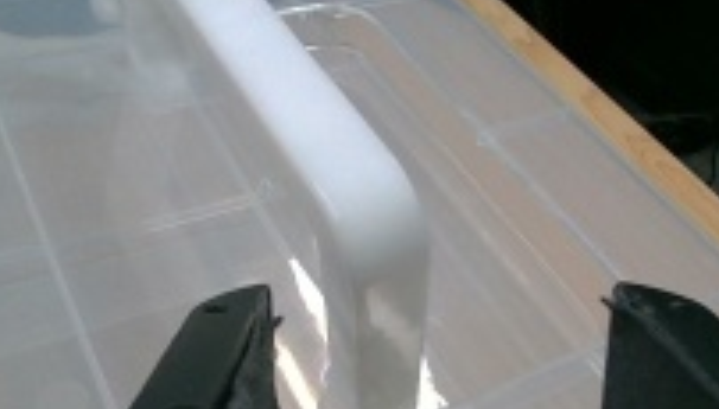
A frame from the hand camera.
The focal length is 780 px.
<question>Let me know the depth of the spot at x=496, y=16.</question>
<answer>about 62 cm</answer>
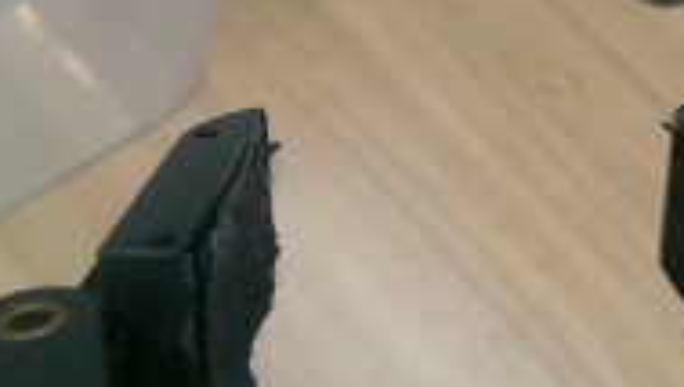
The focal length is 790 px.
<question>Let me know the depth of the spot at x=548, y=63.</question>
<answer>about 30 cm</answer>
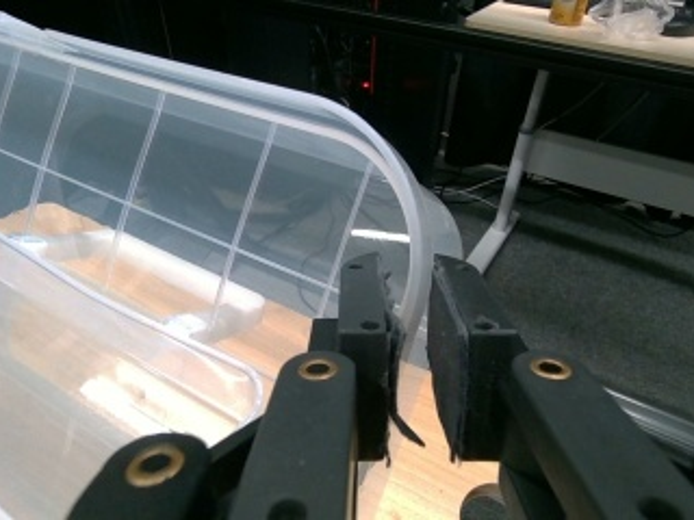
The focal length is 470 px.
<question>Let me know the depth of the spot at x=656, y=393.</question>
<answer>about 112 cm</answer>
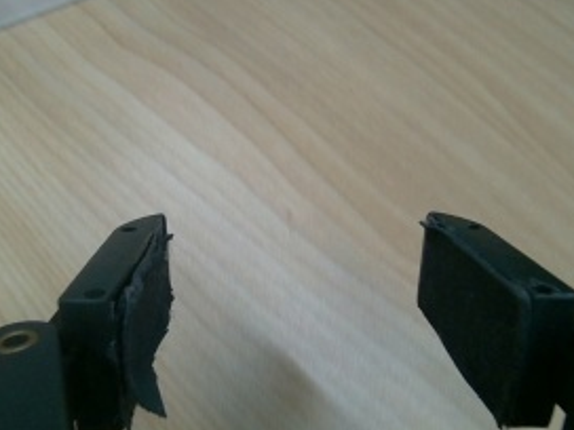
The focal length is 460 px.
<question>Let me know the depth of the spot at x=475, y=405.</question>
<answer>about 15 cm</answer>
